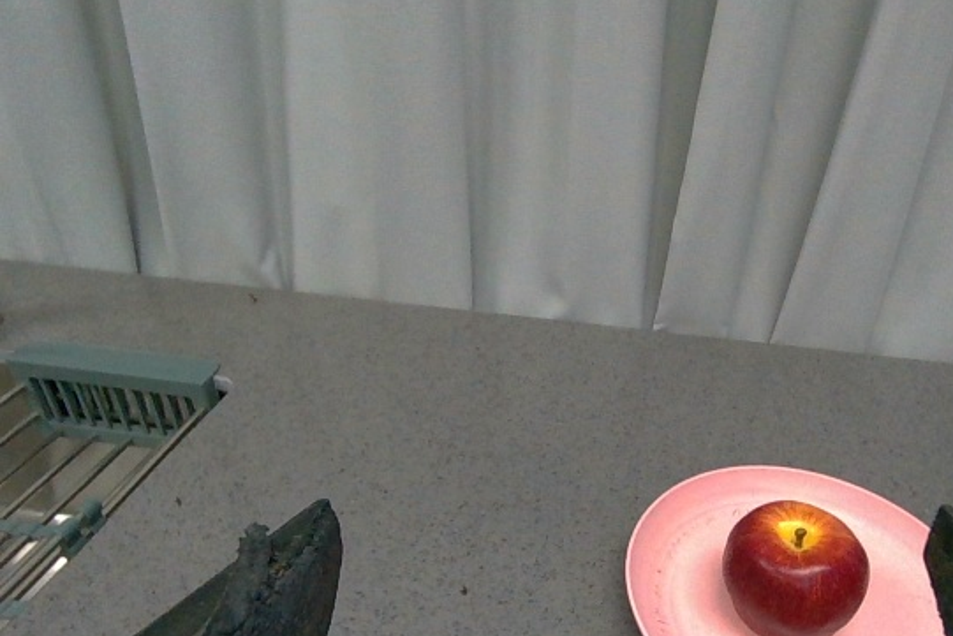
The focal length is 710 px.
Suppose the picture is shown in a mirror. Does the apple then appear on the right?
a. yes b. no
b. no
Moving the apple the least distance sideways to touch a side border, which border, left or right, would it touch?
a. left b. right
b. right
